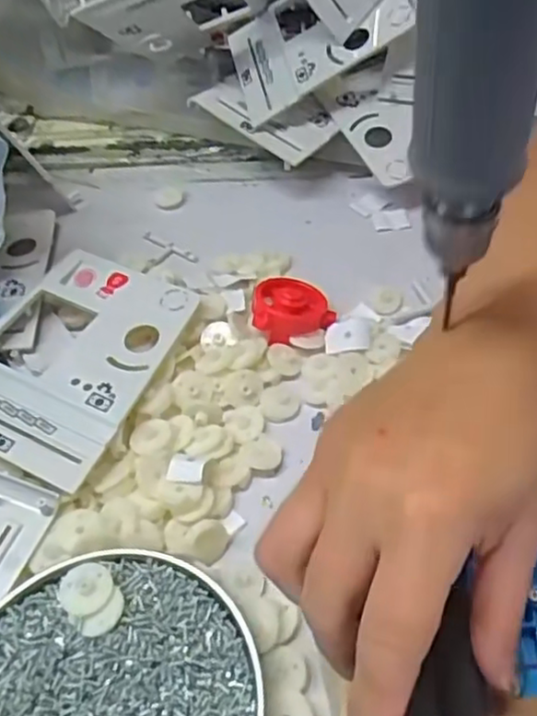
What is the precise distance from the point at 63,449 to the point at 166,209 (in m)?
0.24

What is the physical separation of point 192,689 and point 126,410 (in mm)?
146

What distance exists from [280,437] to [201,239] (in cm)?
18.4

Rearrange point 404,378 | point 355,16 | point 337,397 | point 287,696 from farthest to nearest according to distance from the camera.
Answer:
point 355,16, point 337,397, point 287,696, point 404,378

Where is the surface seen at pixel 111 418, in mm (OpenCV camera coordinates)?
(-85, 32, 379)

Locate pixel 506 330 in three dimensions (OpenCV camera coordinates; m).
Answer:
(0.085, -0.010, 0.236)

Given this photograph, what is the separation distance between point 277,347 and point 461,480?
0.760ft

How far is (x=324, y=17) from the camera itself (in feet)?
1.60

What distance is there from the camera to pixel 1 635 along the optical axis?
0.32m

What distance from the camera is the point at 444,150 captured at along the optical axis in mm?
181

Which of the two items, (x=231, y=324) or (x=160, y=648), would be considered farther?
(x=231, y=324)

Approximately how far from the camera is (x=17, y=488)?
357 millimetres

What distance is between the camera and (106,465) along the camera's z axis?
1.230 ft

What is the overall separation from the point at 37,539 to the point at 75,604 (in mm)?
50

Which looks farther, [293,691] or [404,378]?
[293,691]

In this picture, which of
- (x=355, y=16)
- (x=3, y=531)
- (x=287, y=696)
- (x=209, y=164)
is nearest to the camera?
(x=287, y=696)

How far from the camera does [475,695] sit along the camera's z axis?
0.23 m

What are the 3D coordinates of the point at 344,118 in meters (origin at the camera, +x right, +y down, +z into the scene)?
(0.060, -0.188, 0.516)

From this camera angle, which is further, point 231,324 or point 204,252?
point 204,252

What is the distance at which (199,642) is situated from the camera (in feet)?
1.01

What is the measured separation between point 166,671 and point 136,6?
0.44 meters

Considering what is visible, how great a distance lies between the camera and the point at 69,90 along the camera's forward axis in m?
0.60

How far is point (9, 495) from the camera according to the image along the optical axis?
14.02 inches
